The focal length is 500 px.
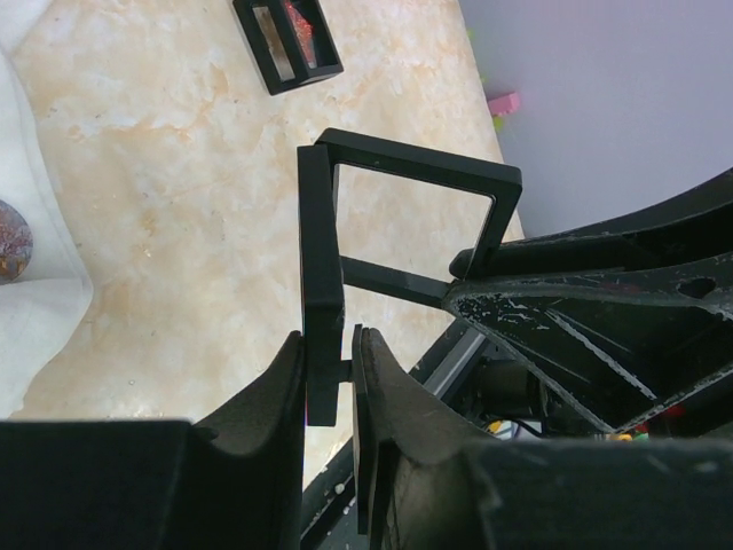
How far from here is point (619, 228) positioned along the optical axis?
0.187 meters

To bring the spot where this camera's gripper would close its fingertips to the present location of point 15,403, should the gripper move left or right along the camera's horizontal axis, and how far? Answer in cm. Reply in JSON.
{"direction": "left", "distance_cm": 13.0}

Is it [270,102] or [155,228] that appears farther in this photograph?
[270,102]

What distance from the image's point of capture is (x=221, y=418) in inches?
3.20

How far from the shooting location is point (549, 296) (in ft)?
0.572

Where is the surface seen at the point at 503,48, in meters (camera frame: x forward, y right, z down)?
(0.693, 0.188, -0.313)

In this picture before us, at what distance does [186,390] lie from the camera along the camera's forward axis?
28.1cm

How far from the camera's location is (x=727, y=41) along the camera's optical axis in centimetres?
57.0

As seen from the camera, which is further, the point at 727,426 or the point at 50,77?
the point at 50,77

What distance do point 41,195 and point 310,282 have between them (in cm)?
17.8

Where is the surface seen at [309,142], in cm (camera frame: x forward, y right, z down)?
(38.5, -4.5, -10.3)

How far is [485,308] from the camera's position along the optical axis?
0.607 ft

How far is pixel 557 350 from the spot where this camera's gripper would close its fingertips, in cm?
8.9

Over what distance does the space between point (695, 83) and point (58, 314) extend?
69.5 centimetres

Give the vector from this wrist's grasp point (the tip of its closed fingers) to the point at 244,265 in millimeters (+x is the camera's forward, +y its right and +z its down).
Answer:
(175, -72, -26)

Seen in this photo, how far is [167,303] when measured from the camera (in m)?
0.277

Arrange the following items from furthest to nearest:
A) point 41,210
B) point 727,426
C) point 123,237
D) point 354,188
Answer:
1. point 354,188
2. point 123,237
3. point 41,210
4. point 727,426

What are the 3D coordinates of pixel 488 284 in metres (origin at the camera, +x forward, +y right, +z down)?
(0.182, 0.044, 0.004)

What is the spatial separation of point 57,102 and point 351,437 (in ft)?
0.973

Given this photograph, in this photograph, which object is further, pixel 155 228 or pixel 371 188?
pixel 371 188

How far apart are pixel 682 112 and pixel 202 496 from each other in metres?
0.734

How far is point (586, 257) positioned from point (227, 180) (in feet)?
0.734

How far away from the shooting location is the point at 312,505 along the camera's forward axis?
349 millimetres

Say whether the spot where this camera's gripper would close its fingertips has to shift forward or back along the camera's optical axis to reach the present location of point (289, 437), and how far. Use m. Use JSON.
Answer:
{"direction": "back", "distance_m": 0.077}

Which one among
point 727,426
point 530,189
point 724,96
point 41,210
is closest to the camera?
point 727,426

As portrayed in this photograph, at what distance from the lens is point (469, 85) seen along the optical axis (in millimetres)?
625

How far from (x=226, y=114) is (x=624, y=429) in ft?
0.935
